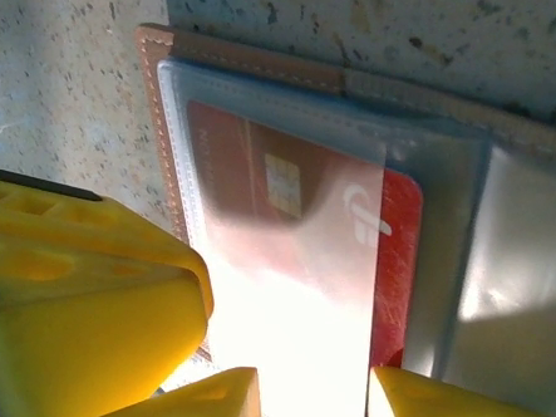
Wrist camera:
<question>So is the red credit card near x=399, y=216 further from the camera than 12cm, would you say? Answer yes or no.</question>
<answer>No.</answer>
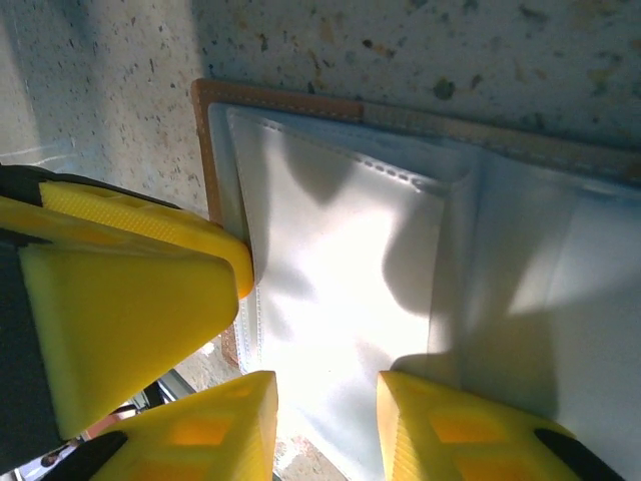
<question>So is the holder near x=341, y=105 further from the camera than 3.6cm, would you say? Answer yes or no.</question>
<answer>Yes.</answer>
